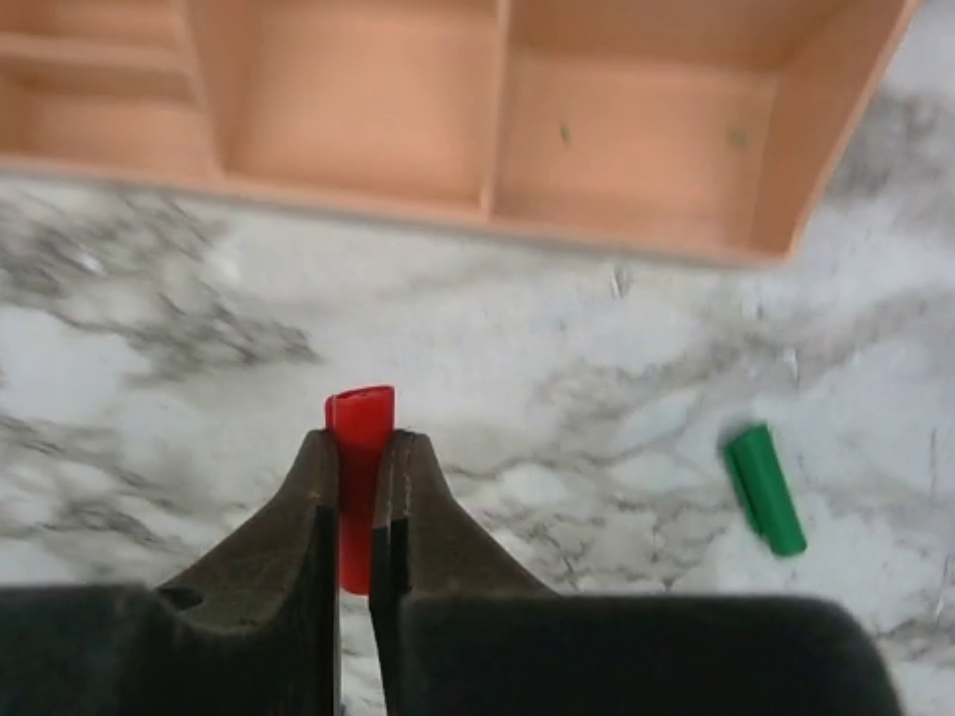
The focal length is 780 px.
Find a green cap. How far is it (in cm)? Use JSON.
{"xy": [764, 492], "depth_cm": 23.7}
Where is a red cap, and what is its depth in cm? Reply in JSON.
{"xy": [358, 411], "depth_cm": 13.6}
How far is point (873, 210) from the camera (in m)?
0.239
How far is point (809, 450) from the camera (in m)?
0.244
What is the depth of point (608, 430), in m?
0.253
